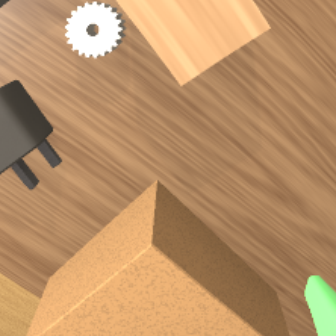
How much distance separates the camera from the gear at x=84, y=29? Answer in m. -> ~0.179 m
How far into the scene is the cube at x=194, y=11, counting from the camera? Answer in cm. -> ~15.2 cm
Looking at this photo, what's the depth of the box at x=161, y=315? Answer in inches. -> ~7.2 in
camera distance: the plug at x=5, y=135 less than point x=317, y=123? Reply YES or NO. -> YES
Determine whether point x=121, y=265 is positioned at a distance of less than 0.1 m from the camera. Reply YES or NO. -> NO
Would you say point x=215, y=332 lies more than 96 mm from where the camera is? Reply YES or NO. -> YES
